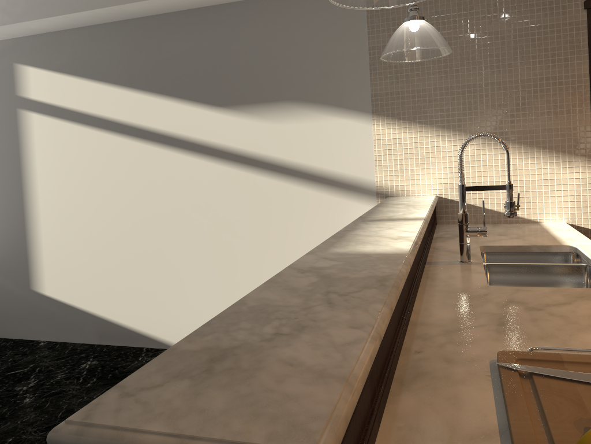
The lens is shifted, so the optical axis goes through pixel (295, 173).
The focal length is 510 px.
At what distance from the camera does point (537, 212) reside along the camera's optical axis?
302 cm

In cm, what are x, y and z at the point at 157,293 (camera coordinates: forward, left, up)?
(385, 105, -90)

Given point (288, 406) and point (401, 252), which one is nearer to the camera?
point (288, 406)

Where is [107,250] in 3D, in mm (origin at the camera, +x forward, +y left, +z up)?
(3970, 1464, -593)

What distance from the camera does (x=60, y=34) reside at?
4009 millimetres

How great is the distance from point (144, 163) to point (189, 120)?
496 millimetres

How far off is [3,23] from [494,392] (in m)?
4.10

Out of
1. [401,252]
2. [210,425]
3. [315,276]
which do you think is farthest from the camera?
[401,252]

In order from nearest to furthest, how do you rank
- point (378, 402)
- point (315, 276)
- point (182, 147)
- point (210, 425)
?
point (210, 425) < point (378, 402) < point (315, 276) < point (182, 147)

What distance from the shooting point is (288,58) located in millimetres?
3450

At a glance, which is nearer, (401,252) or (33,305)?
(401,252)

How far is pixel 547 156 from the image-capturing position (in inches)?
118

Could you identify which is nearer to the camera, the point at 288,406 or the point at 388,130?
the point at 288,406

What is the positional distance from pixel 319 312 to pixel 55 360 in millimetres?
3528

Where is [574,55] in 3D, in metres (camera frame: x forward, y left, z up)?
(2.92, -1.60, 0.68)

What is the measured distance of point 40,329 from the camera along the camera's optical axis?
4.21 metres

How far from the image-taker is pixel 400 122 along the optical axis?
3.24 m

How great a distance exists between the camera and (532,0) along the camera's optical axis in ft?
9.77

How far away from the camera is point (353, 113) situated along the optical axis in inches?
131

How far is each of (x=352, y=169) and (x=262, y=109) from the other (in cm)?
75

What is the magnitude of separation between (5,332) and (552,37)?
469 centimetres

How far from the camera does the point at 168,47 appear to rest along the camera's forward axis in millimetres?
3723

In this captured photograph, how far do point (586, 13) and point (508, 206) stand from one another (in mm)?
1573
